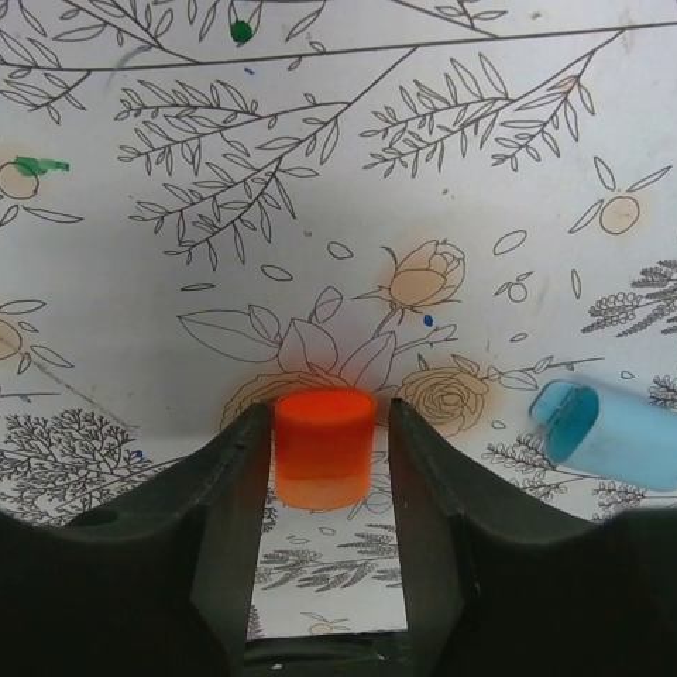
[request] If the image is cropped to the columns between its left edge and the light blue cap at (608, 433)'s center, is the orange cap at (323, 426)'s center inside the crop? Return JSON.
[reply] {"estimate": "yes"}
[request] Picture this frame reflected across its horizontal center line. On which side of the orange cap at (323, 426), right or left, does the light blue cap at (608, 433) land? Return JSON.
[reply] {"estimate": "right"}
